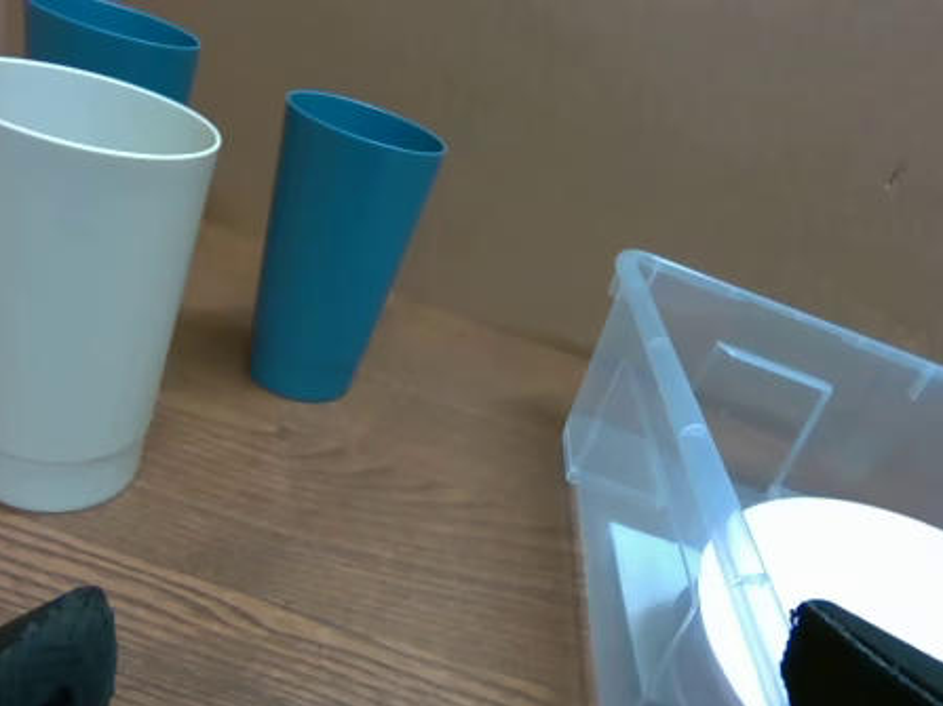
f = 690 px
**Teleop check: in the wrist view, should I jog up or down to line up with the blue cup at (357, 167), and how far?**
It's 18 millimeters up.

**Forward distance along the tool axis, fingertips to the blue cup at (357, 167)?**
Something like 281 millimeters.

**my fingertips and the container at (752, 407), less than 180 millimeters apart?**
No.

